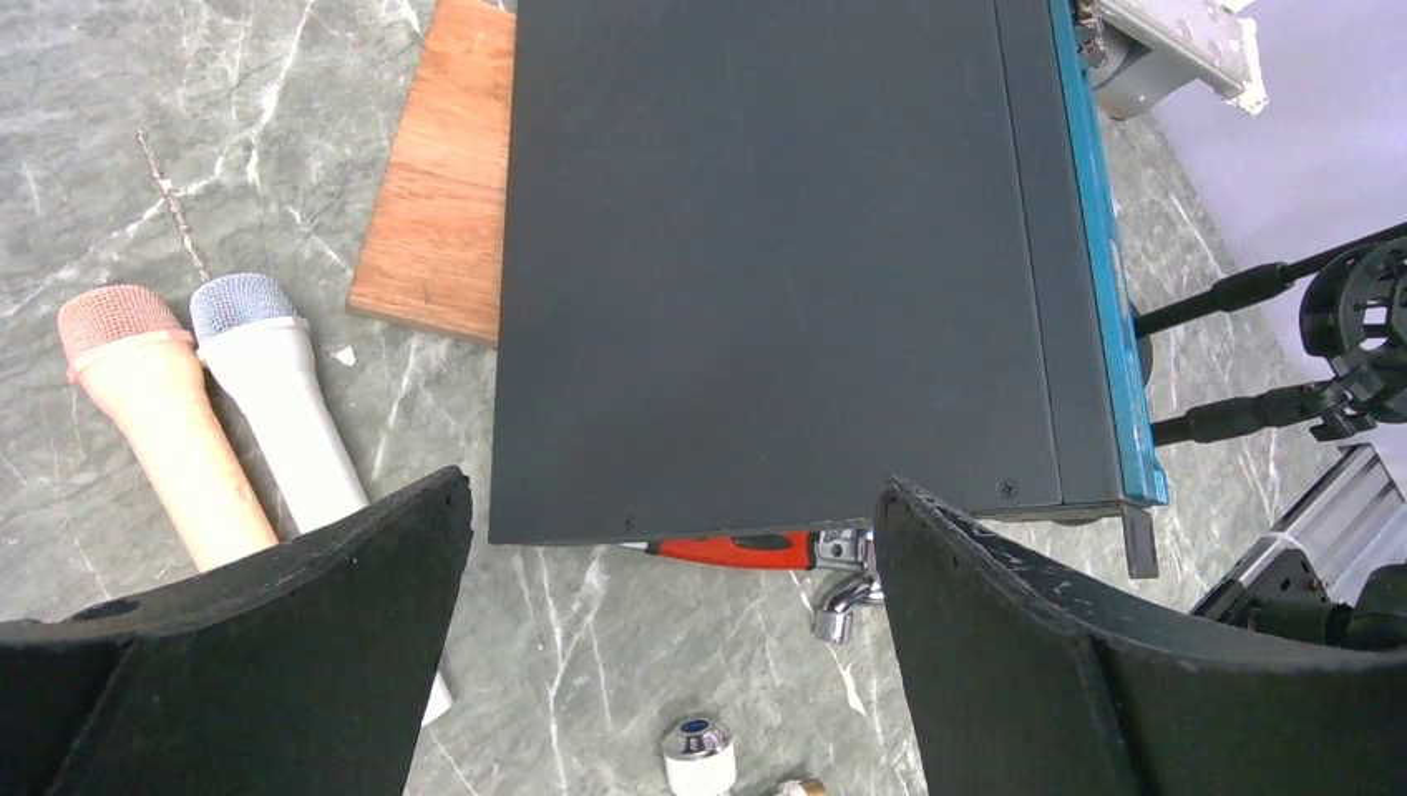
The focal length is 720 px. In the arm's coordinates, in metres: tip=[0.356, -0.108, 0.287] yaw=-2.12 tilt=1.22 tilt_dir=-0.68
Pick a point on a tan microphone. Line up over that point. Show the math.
Tan microphone: at (130, 347)
Spot straight below the gripper: (513, 575)
Gap right in the image ≈ -0.178 m
Gap up in the image ≈ 0.084 m
Image right, in the arm's axes = (cos(yaw), sin(yaw)) = (cos(-2.12), sin(-2.12)) = (-0.522, -0.853)
Image up, in the arm's axes = (-sin(yaw), cos(yaw)) = (0.853, -0.522)
Move = gap right × image right + gap up × image up = -0.178 × (-0.522, -0.853) + 0.084 × (0.853, -0.522) = (0.165, 0.108) m
Target = tip + move = (0.356, -0.108) + (0.165, 0.108) = (0.521, 0.000) m
Length of the move = √(0.165² + 0.108²) = 0.197 m
Already lined up (within 0.02 m)? 0.197 ≥ 0.02, so no
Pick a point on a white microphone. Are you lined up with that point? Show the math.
White microphone: at (251, 330)
Spot straight below the gripper: (513, 575)
Gap right in the image ≈ -0.134 m
Gap up in the image ≈ 0.100 m
Image right, in the arm's axes = (cos(yaw), sin(yaw)) = (cos(-2.12), sin(-2.12)) = (-0.522, -0.853)
Image up, in the arm's axes = (-sin(yaw), cos(yaw)) = (0.853, -0.522)
Move = gap right × image right + gap up × image up = -0.134 × (-0.522, -0.853) + 0.100 × (0.853, -0.522) = (0.155, 0.062) m
Target = tip + move = (0.356, -0.108) + (0.155, 0.062) = (0.511, -0.046) m
Length of the move = √(0.155² + 0.062²) = 0.167 m
Lined up (within 0.02 m)? 0.167 ≥ 0.02, so no
